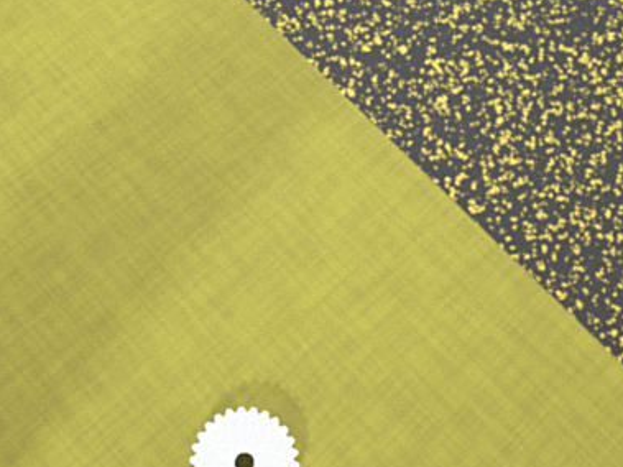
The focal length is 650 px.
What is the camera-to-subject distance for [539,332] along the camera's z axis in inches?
15.83

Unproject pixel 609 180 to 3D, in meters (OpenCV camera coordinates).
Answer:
(0.554, -0.099, 1.273)

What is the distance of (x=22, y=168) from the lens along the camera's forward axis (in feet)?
1.30

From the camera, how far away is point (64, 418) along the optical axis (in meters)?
0.35

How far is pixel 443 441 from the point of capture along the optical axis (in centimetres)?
37.5

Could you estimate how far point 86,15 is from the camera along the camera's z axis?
434 millimetres

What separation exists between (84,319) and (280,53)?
0.22 meters

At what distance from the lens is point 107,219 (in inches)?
15.44

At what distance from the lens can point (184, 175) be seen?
16.02 inches

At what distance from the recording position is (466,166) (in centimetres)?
124.8

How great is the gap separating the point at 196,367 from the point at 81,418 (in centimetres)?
7.0

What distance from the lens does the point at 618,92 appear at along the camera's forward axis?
133.5 centimetres

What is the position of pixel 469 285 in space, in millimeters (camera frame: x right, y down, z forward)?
(96, 32, 406)

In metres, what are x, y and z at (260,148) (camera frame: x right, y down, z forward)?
(-0.033, -0.054, 0.418)
